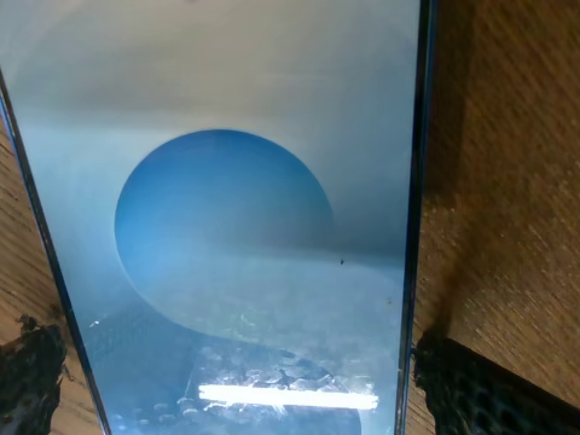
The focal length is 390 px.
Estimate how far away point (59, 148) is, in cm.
7.7
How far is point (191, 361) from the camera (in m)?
0.093
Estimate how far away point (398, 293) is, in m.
0.085
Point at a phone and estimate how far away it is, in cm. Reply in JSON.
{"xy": [215, 119], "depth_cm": 7.3}
